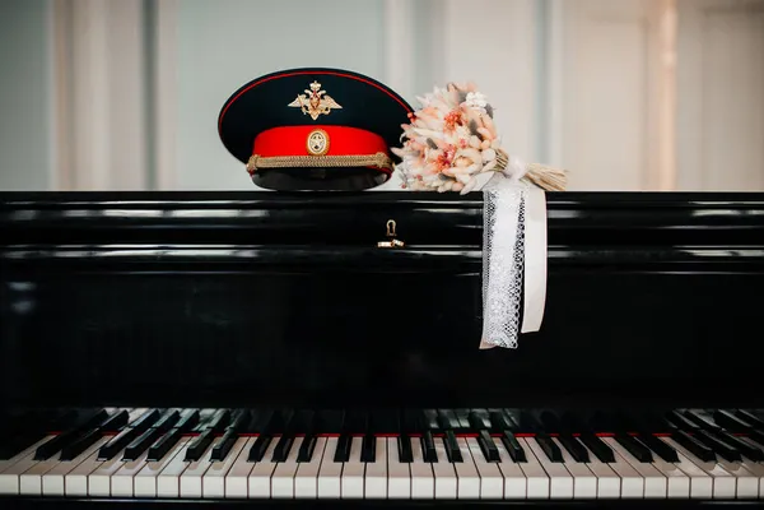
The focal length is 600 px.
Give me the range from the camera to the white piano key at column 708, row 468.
It's about 67.7 centimetres away.
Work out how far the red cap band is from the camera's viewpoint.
Maybe 76.0 centimetres.
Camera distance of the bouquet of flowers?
Somewhere near 71.0 centimetres.
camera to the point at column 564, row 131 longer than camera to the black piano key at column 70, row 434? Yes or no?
yes
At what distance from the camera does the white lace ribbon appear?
I'd estimate 70.7 centimetres.
